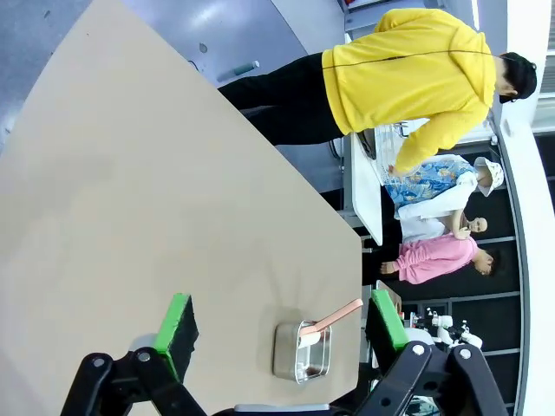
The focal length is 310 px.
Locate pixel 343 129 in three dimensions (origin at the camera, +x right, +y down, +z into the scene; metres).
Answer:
(0.237, -0.295, 1.073)

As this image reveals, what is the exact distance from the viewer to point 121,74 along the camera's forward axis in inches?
13.22

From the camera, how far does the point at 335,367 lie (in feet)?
2.773

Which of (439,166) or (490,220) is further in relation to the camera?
(490,220)

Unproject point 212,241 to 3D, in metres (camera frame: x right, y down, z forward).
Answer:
(-0.096, 0.043, 0.462)

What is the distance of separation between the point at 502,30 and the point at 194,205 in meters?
3.828

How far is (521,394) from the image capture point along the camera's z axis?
9.557ft

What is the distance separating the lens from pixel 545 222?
133.97 inches

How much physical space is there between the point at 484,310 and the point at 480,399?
5.121 meters

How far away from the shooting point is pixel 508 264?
12.674ft

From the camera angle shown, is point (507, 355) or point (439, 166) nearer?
point (439, 166)

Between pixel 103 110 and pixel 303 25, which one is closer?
pixel 103 110

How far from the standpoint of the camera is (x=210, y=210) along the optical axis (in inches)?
18.30

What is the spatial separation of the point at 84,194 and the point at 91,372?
0.862 ft

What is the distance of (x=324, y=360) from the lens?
66.9cm

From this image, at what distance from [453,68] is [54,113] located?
1.022 m

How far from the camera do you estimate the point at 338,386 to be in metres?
0.858

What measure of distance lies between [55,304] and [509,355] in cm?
522.1

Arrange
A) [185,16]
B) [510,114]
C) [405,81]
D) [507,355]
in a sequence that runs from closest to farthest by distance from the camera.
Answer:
[405,81], [185,16], [507,355], [510,114]

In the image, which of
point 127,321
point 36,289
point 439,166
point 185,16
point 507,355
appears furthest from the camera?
point 507,355

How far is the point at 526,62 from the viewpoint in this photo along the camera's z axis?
30.69 inches

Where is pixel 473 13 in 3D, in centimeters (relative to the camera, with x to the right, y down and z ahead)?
(232.1, -235.1, 264.8)

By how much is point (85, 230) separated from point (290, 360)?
422mm
